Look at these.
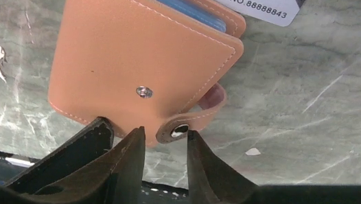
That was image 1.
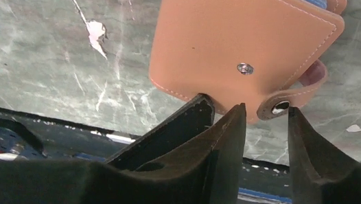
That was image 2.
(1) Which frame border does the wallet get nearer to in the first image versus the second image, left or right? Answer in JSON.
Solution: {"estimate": "left"}
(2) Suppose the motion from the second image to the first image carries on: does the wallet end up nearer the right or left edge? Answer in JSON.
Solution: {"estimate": "left"}
